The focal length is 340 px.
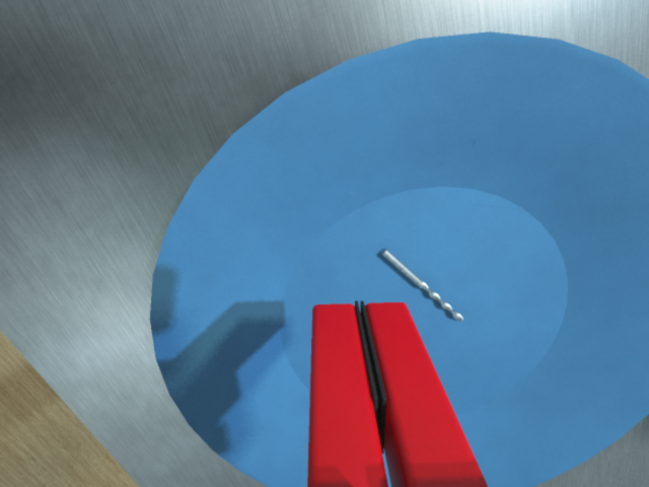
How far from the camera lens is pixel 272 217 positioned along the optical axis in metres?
0.134

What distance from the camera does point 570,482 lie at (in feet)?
0.759

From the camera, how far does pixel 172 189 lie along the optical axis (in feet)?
0.460

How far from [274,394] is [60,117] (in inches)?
6.00

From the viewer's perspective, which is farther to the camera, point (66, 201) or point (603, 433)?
point (603, 433)

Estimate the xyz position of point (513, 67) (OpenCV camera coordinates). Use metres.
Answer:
(0.059, -0.054, 0.107)

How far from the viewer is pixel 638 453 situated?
0.723ft

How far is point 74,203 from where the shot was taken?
14.2 centimetres

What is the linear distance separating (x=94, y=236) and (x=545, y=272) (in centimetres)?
20.0

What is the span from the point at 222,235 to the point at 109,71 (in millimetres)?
70

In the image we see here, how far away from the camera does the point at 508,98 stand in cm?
11.4

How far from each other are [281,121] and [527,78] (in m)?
0.079

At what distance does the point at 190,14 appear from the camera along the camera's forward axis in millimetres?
116

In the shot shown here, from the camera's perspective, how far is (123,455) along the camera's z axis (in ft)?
0.678

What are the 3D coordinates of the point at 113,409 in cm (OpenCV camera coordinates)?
(-11.7, 9.2, 19.1)

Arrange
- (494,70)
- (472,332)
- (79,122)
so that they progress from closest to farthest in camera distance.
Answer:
(494,70) → (79,122) → (472,332)

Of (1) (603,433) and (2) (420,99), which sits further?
(1) (603,433)

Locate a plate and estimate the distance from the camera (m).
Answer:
[465,209], 0.143 m
